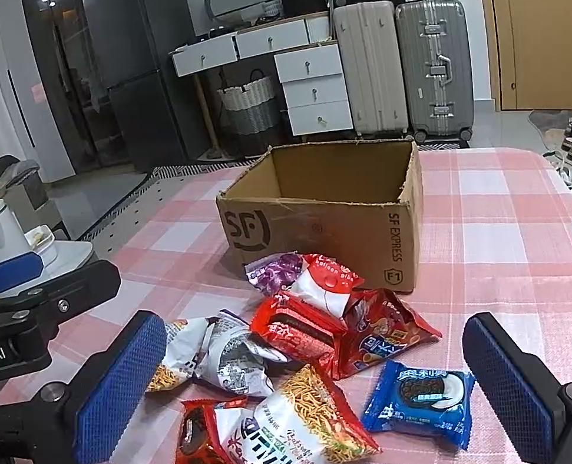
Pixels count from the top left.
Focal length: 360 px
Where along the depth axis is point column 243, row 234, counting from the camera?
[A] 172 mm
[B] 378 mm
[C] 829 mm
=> B
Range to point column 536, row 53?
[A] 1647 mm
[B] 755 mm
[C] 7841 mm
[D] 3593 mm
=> A
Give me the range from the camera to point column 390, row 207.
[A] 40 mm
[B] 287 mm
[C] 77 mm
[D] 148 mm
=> B
